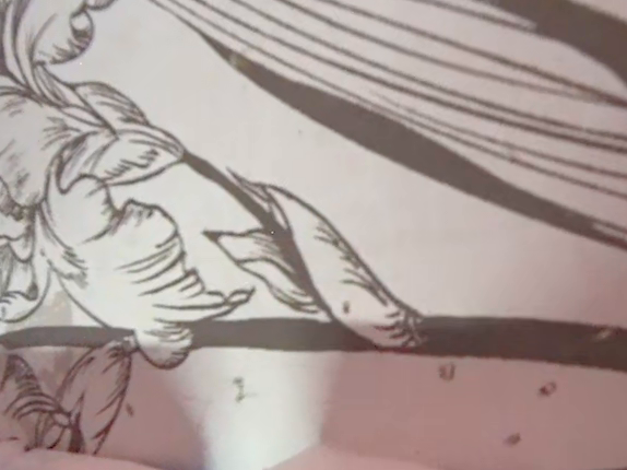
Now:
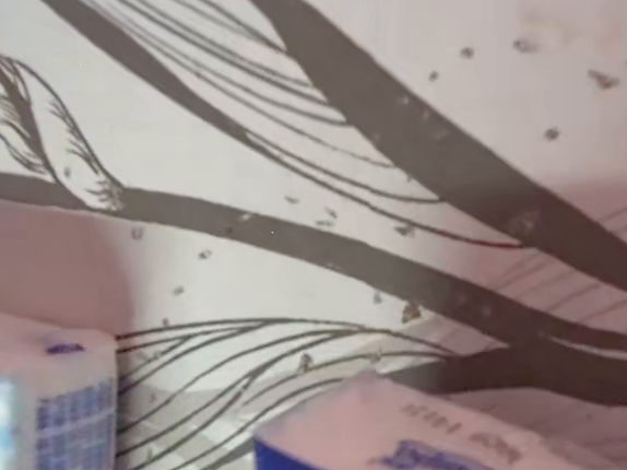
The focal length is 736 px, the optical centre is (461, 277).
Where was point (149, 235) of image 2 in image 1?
[463, 372]
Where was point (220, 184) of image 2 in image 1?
[561, 295]
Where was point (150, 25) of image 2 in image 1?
[439, 112]
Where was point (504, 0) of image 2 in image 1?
out of view
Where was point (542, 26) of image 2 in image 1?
out of view
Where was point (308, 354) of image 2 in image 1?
out of view
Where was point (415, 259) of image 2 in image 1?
out of view
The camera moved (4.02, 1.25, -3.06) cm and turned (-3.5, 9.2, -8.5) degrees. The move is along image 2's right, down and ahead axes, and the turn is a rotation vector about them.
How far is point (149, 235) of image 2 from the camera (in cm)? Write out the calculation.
Same point in image 1: (463, 372)
Lens distortion: small, but non-square pixels can throw off triangulation
Estimated depth ≈ 13.8 cm
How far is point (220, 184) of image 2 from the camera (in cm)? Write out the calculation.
Same point in image 1: (561, 295)
Lens distortion: small
Corrected for the turn = (561, 295) rotated by (3.5, -9.2, 8.5) degrees = (442, 256)
Shift in x = 442 − 220 = 222 px
Pixels from centre = 442 − 461 = -19 px
Depth = (focal length × move right − pixels from centre × move ahead) / shift = (736 × 4.02 − (-19) × (-3.06)) / 222 = (2958.72 − 58.14) / 222 = 2900.58 / 222 = 13.1 cm
